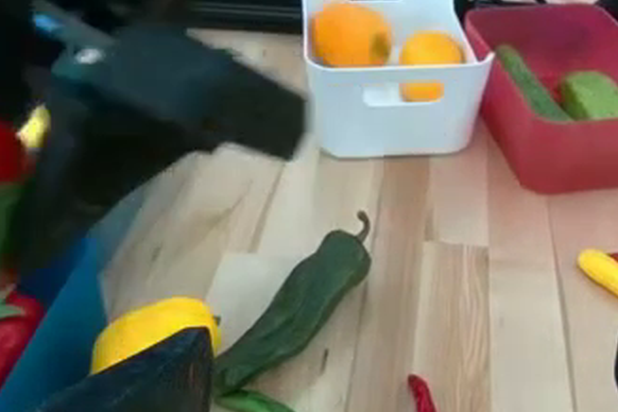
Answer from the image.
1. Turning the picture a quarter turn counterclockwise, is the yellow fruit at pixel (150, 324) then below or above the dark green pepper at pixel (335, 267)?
Below.
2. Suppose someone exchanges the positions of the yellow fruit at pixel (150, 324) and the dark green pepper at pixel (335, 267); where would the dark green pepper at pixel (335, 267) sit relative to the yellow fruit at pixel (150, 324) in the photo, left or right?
Left.
